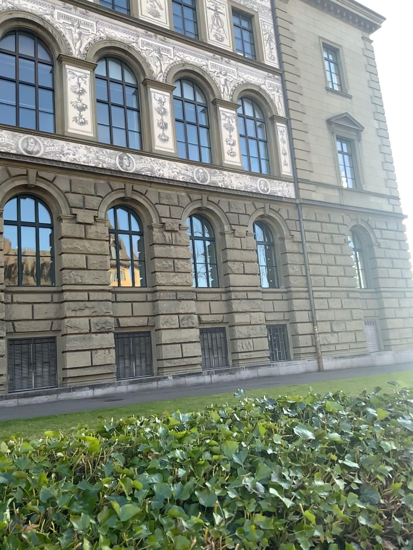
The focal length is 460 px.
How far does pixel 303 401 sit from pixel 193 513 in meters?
0.86

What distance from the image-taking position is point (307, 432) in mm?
1554

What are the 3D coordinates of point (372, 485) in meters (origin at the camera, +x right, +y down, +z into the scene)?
(0.52, 0.67, 1.42)

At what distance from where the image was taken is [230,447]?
1363 mm

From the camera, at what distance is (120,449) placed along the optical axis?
134 cm

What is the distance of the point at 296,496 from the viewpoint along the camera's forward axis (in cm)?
121

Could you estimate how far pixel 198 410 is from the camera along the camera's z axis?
163 centimetres

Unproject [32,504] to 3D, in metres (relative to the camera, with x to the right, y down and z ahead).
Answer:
(-0.38, 0.52, 1.01)

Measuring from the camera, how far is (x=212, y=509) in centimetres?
111

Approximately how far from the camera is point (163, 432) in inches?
56.2

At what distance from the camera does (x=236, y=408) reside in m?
1.71

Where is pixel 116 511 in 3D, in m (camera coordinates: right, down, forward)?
(-0.20, 0.54, 1.01)

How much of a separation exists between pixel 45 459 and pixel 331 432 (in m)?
0.96

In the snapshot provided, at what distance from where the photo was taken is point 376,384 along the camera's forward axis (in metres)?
2.31
